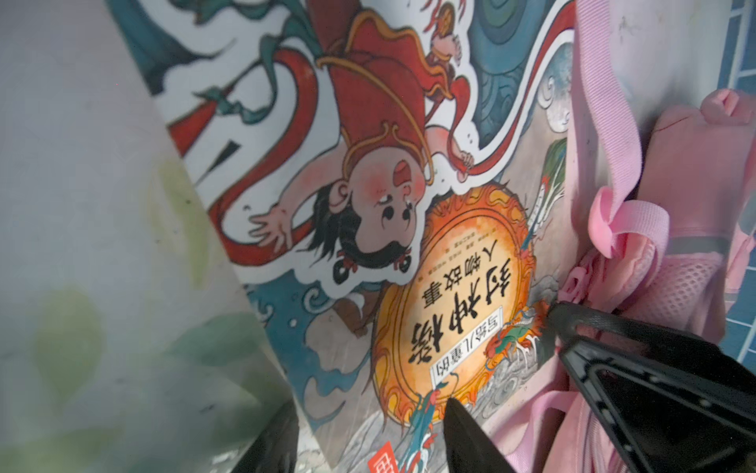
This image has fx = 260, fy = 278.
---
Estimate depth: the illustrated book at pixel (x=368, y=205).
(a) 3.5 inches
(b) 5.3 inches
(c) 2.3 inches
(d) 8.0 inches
a
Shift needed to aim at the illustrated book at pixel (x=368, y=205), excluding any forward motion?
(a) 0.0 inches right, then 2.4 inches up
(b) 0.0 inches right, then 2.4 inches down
a
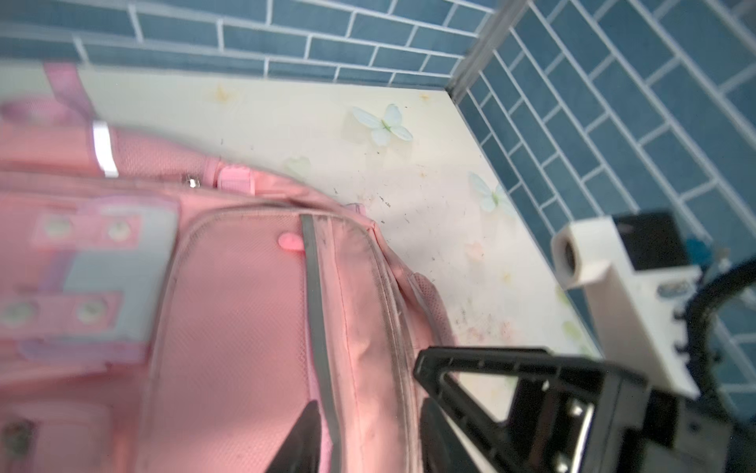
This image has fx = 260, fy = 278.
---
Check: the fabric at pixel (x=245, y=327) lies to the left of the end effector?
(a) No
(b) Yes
b
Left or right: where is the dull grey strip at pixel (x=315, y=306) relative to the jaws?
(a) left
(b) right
a
